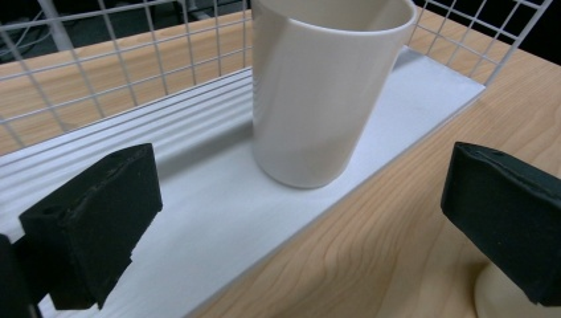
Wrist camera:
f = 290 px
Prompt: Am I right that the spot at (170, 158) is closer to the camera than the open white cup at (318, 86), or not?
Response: No

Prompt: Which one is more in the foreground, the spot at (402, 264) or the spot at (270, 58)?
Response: spot at (270, 58)

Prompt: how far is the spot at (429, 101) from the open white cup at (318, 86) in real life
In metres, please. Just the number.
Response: 0.185

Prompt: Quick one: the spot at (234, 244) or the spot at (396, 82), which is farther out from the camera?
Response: spot at (396, 82)

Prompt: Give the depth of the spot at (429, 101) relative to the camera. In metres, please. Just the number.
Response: 0.260

